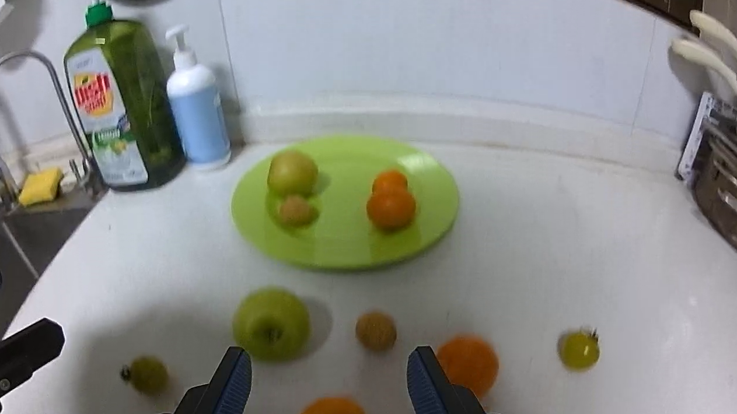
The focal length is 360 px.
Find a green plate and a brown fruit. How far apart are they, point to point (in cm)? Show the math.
Green plate: at (341, 238), depth ~ 31.5 cm
Brown fruit: at (377, 333), depth ~ 22.5 cm
Gap in the image plane ~ 6.8 cm
Depth gap = 31.5 - 22.5 = 9.0 cm
Straight-line distance = sqrt(gap in the image plane**2 + depth gap**2) = sqrt(6.8**2 + 9.0**2) = 11.3 cm
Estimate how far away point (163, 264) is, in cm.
31.6
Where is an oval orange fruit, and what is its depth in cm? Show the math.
Location: (390, 210)
Edge pixels: (367, 213), (415, 206)
Apparent span = sqrt((415 - 367)**2 + (213 - 206)**2) = 49 px
True span ~ 4.1 cm
Distance from the camera = focal length * true span / apparent span = 360 * 4.1 / 49 = 30.1 cm
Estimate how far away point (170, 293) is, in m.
0.289
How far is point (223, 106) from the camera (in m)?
0.460
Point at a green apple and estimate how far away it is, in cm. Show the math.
Location: (270, 320)
Edge pixels: (233, 324), (310, 324)
Apparent span = 310 - 233 = 77 px
True span ~ 4.8 cm
Distance from the camera = focal length * true span / apparent span = 360 * 4.8 / 77 = 22.4 cm
